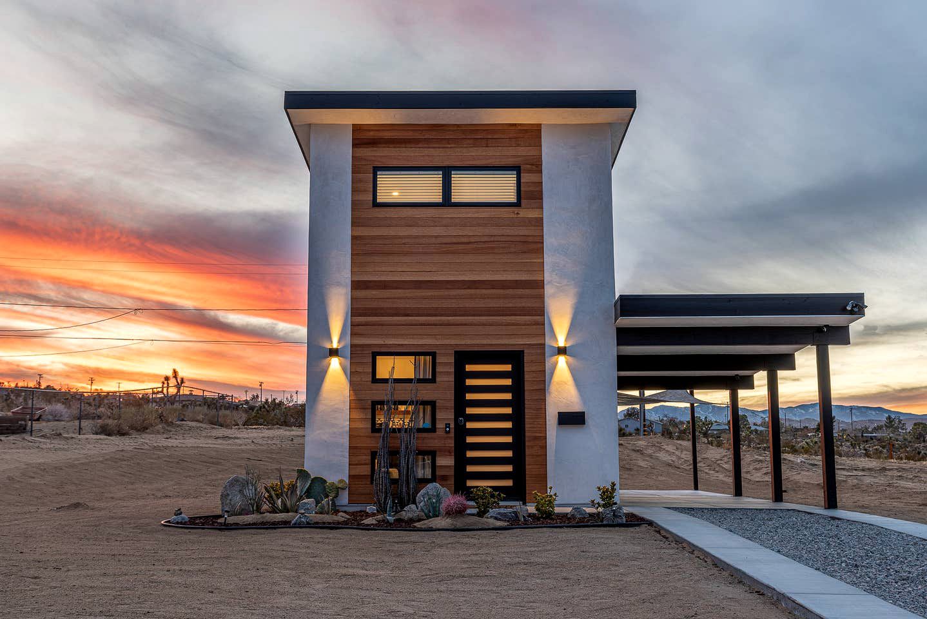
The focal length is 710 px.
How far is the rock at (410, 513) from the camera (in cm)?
874.2
